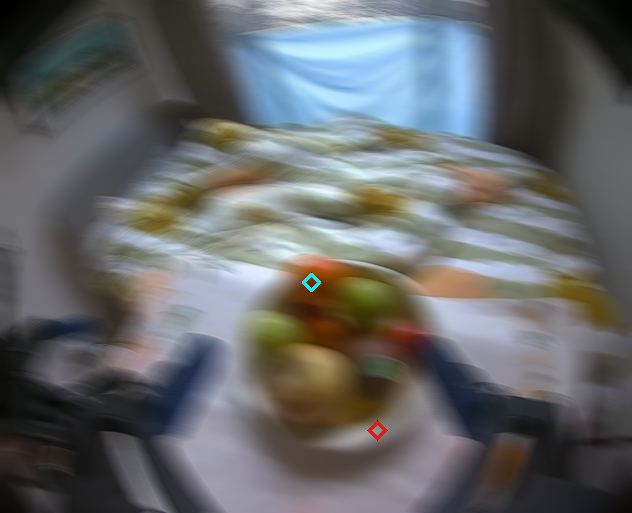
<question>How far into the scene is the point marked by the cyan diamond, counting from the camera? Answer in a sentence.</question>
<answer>Relative to the camera, the point marked by the cyan diamond sits at a depth of 23.4 cm.</answer>
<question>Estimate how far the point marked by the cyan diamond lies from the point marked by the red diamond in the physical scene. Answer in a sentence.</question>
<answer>The distance separating the point marked by the red diamond and the point marked by the cyan diamond is roughly 15.1 cm.</answer>
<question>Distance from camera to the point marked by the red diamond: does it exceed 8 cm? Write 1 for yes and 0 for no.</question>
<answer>1</answer>
